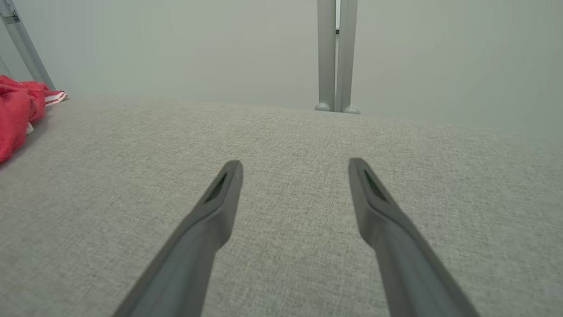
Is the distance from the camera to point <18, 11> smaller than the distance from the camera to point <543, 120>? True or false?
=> false
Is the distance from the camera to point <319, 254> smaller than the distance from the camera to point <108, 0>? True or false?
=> true
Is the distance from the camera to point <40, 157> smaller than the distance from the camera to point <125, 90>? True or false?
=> true
